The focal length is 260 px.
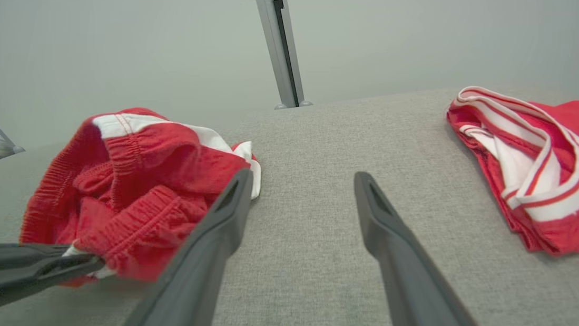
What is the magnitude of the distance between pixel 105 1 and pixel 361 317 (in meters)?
0.814

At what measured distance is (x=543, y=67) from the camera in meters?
0.549

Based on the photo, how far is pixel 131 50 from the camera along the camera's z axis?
0.677 m

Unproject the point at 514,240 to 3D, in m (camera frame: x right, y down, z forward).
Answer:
(0.152, 0.052, 0.161)

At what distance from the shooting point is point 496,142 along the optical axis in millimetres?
208

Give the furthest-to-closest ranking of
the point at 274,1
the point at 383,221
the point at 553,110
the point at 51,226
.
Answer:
the point at 274,1
the point at 553,110
the point at 51,226
the point at 383,221

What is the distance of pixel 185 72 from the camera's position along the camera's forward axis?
0.690 metres

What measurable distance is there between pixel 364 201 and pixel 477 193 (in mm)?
163

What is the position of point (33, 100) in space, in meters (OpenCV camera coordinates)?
(-0.787, -0.192, 0.811)

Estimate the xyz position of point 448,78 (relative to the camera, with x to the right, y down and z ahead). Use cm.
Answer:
(38.8, -20.6, 60.4)

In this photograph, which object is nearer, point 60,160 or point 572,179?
point 572,179

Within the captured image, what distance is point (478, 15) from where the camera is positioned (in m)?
0.518

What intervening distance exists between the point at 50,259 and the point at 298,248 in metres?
0.146

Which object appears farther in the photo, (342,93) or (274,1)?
(342,93)

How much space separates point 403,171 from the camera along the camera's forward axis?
23.0cm

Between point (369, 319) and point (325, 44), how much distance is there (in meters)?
0.593

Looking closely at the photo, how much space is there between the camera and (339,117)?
0.344 metres

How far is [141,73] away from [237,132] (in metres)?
0.512

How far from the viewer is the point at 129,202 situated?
0.171 meters

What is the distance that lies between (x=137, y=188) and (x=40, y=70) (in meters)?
0.885

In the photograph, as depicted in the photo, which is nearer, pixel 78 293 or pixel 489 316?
pixel 489 316

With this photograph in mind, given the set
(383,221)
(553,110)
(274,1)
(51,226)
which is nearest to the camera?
(383,221)

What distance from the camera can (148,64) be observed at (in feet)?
2.271
